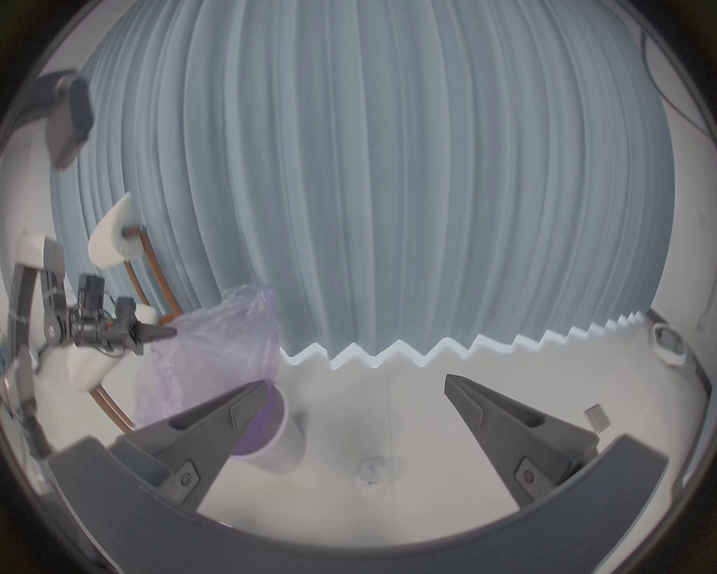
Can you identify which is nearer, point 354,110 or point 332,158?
point 354,110

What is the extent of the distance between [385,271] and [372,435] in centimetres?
51.6

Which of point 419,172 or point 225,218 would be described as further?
point 225,218

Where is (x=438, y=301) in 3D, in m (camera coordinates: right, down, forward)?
(0.271, 0.044, 0.618)

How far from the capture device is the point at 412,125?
0.430 meters

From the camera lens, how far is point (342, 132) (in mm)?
448

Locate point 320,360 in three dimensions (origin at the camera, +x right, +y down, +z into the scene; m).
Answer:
(-0.158, 0.309, 0.795)

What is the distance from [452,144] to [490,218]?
9.73 inches

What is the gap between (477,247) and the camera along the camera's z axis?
0.562 m

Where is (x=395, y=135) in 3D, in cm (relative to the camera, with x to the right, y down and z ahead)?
(10.7, -42.5, 44.7)

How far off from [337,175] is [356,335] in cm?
60.2

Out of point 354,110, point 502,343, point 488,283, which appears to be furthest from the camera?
point 502,343

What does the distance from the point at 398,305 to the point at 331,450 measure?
0.543m

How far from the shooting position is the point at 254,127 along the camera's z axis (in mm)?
427

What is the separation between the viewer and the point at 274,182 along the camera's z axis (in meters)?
0.542

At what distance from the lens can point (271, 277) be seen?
2.106 feet

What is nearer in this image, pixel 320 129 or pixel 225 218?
pixel 320 129

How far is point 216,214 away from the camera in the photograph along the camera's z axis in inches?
21.53

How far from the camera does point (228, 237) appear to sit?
1.984ft

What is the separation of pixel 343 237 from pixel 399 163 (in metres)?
0.285

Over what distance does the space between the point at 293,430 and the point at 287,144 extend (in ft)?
2.587

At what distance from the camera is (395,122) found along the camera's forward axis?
1.407 ft

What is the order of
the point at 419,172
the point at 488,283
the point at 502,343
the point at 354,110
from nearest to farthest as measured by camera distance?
1. the point at 354,110
2. the point at 419,172
3. the point at 488,283
4. the point at 502,343
